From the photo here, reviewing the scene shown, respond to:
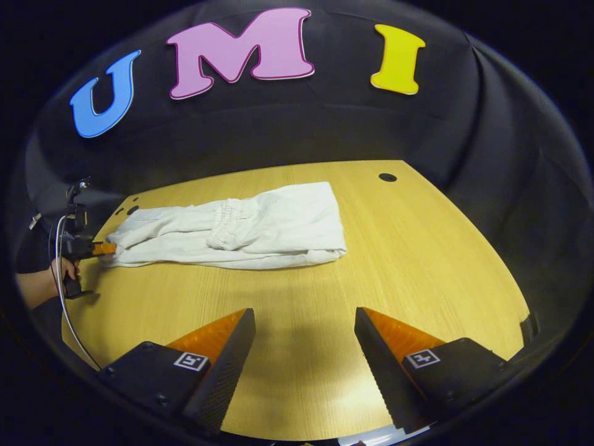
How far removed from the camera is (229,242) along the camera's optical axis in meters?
0.341

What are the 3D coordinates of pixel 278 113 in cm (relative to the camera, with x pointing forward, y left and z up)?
(45.2, 5.1, 33.3)

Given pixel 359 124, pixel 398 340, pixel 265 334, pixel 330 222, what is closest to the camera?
pixel 398 340

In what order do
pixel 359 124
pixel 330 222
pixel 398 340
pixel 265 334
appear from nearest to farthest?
pixel 398 340 → pixel 265 334 → pixel 330 222 → pixel 359 124

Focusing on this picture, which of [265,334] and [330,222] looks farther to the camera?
[330,222]

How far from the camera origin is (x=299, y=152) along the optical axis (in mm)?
580

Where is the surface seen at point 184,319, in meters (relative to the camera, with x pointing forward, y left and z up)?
(0.243, 0.183, -0.173)

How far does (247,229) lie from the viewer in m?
0.358

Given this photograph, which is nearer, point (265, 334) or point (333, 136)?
point (265, 334)

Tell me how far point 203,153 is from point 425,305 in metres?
0.688

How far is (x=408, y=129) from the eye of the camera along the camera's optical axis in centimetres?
50.6

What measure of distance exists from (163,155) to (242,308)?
57.9 centimetres

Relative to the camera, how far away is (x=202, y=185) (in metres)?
0.596

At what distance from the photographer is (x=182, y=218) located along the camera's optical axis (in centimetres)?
43.0

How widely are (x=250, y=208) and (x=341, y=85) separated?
1.401 feet

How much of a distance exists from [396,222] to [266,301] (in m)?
0.311

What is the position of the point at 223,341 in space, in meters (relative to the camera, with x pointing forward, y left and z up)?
(0.093, 0.045, -0.079)

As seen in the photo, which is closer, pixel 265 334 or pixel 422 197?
pixel 265 334

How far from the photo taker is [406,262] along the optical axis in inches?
11.77

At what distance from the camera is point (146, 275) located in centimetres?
31.5

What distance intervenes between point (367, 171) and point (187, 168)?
59.0 centimetres

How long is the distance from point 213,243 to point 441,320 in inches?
16.34

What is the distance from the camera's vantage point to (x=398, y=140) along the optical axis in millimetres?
547
